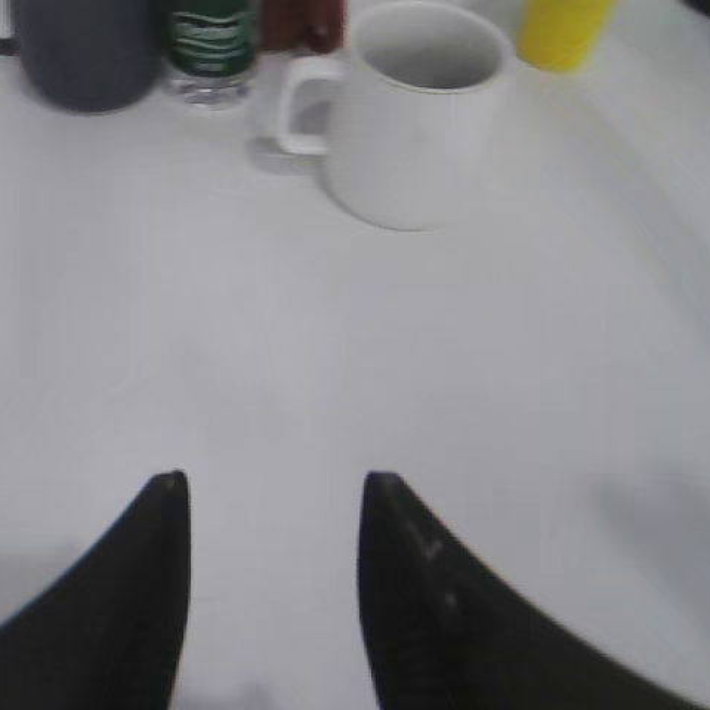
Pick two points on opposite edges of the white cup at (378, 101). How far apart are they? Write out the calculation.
Actual size ≈ 10.5 cm
Endpoints: (288, 70), (487, 139)
Size in the image = √((487 - 288)² + (139 - 70)²) = 211 px
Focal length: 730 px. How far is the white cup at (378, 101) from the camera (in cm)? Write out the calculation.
Distance from the camera = focal length × actual size / size in the image = 730 × 10.5 / 211 = 36.3 cm
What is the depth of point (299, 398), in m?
0.33
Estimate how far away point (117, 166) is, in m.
0.42
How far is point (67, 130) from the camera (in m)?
0.44
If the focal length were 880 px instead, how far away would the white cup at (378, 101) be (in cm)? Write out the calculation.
Distance from the camera = focal length × actual size / size in the image = 880 × 10.5 / 211 = 43.8 cm
